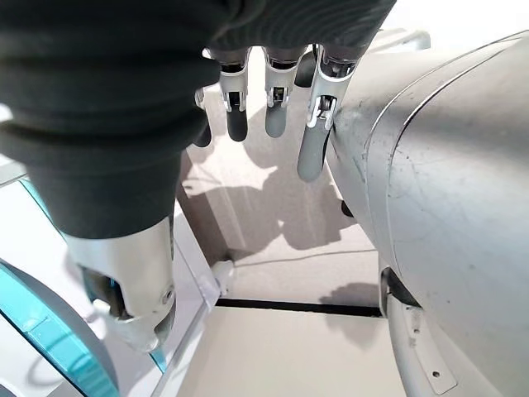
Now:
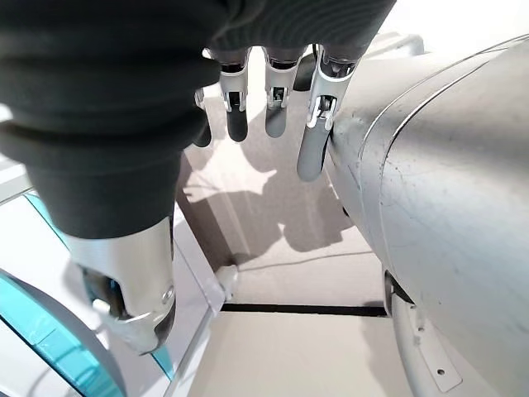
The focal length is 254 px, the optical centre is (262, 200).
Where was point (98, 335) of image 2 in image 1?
[91, 324]
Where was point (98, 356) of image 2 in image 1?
[91, 346]
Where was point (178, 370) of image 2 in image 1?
[170, 363]
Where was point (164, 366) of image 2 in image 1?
[155, 357]
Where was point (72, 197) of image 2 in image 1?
on the gripper
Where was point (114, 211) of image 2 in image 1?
on the gripper
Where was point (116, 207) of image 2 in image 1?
on the gripper
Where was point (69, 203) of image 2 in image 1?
on the gripper
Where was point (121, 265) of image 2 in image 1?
on the gripper
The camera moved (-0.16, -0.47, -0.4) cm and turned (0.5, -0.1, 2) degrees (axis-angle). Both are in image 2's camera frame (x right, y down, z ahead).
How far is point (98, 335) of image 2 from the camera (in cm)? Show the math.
Match in image 1: (91, 324)
Lens distortion: small
Without the rotation = (91, 324) rotated by (-0.5, 0.1, -2) degrees = (95, 333)
Parallax in x = 95 − 98 = -3 px, too small to triangulate
Depth ≈ 43.2 cm
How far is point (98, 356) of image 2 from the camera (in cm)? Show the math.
Match in image 1: (91, 346)
Lens distortion: small
Without the rotation = (91, 346) rotated by (-0.5, 0.1, -2) degrees = (96, 355)
Parallax in x = 96 − 98 = -2 px, too small to triangulate
Depth ≈ 42.7 cm
